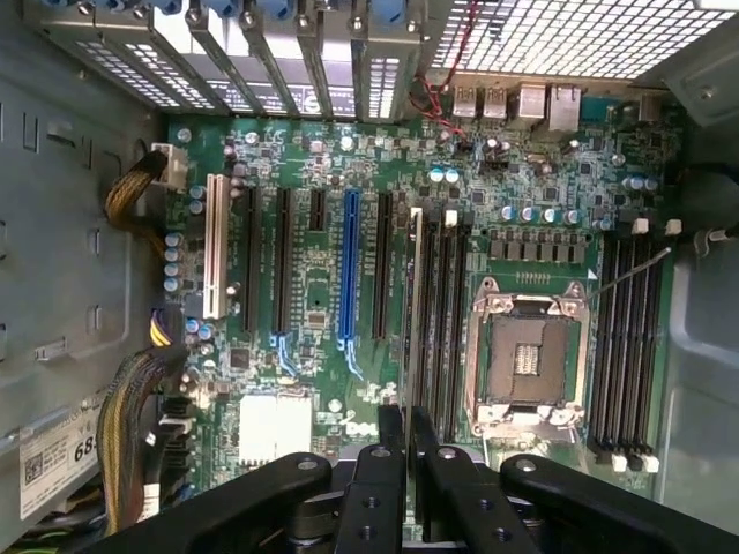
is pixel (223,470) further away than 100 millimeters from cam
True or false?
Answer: true
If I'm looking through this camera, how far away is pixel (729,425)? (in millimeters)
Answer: 243 millimeters or so.
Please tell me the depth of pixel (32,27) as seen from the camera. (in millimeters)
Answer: Approximately 172 millimeters.
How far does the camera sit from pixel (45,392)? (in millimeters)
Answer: Roughly 193 millimeters from the viewpoint.
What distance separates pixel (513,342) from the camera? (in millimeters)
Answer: It's 286 millimeters away.
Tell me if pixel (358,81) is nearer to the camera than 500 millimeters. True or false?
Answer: true
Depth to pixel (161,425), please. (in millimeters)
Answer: 280 millimeters.
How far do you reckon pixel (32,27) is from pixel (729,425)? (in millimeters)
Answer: Just about 374 millimeters.
